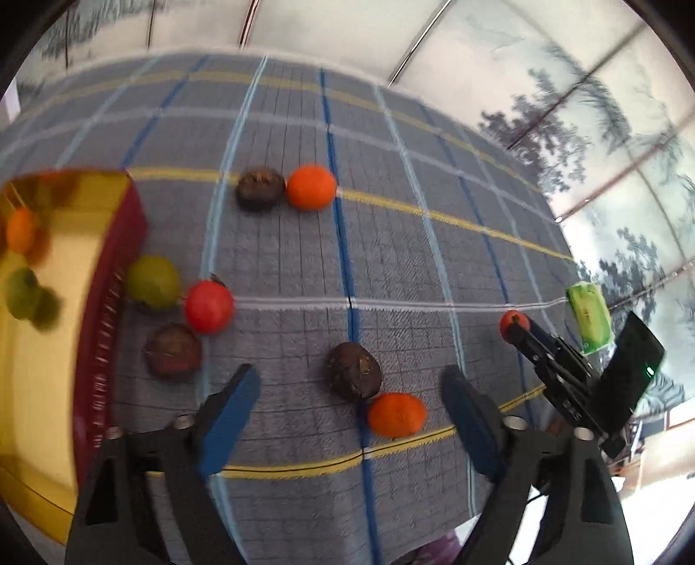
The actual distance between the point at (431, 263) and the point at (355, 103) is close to 28cm.
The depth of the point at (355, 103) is 33cm.
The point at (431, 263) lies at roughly 25cm from the camera.
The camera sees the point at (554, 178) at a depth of 79cm.
